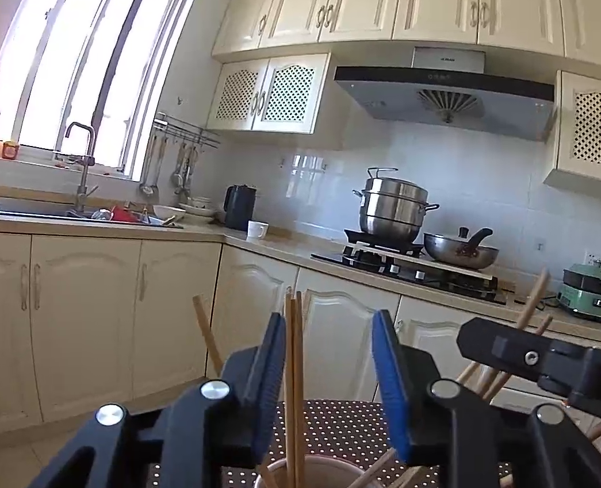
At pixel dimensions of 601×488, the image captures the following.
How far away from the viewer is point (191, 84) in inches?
72.55

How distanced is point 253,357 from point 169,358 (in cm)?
146.9

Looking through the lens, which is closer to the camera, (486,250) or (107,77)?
(486,250)

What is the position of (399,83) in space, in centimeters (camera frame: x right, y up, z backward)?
(38.3, 63.6, -126.0)

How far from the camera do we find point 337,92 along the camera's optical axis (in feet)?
5.67

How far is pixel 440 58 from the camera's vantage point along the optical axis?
4.089 feet

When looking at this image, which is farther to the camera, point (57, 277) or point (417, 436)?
point (57, 277)

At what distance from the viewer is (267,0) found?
1.68 metres

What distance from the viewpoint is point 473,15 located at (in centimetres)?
112.1

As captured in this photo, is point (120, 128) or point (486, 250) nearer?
point (486, 250)

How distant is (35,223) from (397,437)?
1090mm

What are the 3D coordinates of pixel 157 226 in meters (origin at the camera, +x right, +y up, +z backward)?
(-0.547, 0.063, -1.281)

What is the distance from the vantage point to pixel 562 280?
4.250ft

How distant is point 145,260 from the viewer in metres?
1.20

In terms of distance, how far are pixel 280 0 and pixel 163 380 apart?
2011 mm

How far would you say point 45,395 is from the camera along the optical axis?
2.889 ft

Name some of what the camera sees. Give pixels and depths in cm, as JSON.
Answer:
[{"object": "dotted table", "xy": [340, 423], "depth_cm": 42.8}]

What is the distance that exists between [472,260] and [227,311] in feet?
3.40
